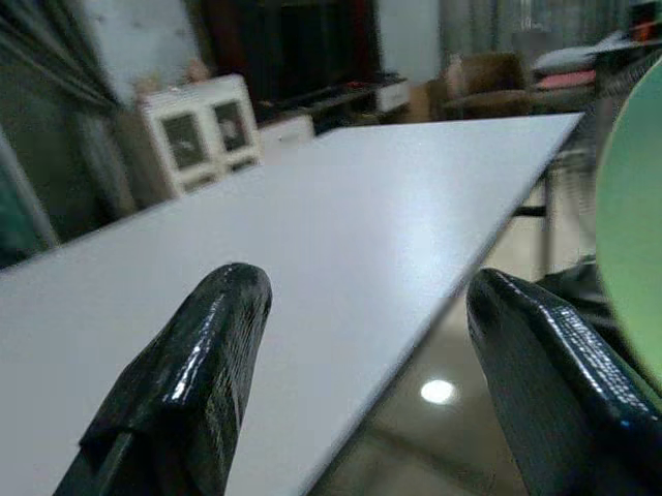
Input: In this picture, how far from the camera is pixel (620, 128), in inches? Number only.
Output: 7.0
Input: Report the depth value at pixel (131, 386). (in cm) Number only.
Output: 6.1
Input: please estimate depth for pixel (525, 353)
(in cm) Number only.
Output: 7.4
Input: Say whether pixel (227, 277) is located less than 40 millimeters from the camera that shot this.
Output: no
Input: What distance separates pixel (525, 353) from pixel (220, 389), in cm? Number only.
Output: 5.2
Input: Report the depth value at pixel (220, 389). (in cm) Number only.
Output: 6.8
